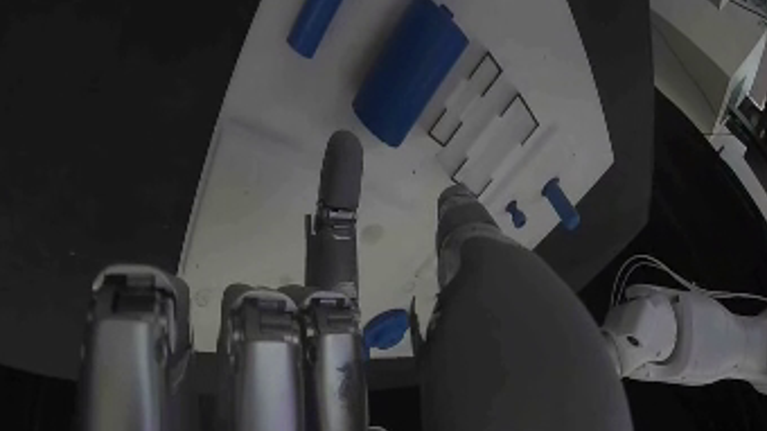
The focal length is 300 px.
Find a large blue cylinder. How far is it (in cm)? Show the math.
Pixel: (425, 44)
Opposite edges: (370, 130), (448, 9)
Size in pixels = √((448 − 370)² + (130 − 9)²) = 144 px
Real size ≈ 6.0 cm
Distance = focal length × real size / size in pixels = 300 × 6.0 / 144 = 12.5 cm
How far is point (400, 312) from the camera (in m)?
0.345
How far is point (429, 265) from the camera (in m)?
0.296
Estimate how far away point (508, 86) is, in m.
0.171
